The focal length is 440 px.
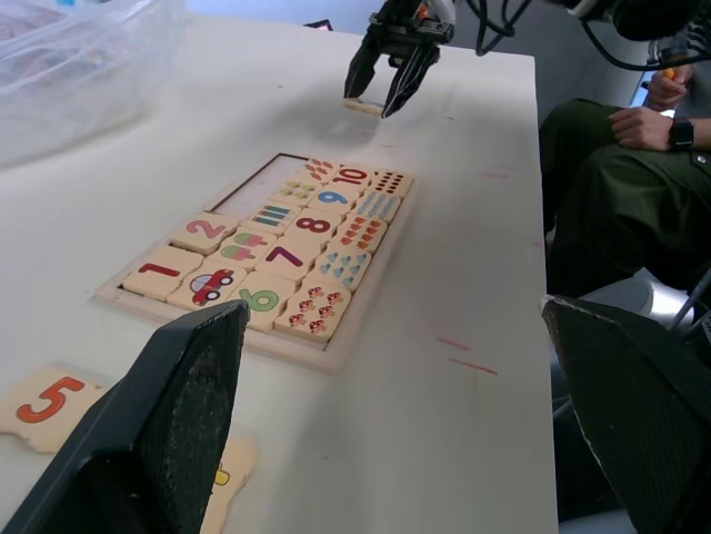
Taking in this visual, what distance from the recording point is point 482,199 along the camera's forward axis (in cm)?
32.1

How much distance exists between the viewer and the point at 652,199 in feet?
2.630

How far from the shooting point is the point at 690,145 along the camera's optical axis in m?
0.836

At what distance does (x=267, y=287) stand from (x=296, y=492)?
0.336 ft

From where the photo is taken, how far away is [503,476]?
0.155 metres

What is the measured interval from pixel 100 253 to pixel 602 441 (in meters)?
0.251

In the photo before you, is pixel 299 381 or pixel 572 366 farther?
pixel 299 381

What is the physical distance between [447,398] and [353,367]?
4.1 cm

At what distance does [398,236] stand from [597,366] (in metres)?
0.195

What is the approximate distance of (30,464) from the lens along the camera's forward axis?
0.147m

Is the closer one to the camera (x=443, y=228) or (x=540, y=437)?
(x=540, y=437)

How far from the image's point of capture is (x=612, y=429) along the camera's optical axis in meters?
0.077

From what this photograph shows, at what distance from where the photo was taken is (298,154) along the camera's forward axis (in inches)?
14.31

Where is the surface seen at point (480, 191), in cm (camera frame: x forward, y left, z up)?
(33.1, -9.4, 5.8)

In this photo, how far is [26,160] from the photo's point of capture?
12.76 inches

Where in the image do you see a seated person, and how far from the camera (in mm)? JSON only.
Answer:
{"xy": [606, 168], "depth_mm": 835}

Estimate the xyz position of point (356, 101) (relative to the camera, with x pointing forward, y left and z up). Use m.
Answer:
(0.427, 0.000, 0.163)

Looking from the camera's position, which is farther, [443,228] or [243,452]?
[443,228]
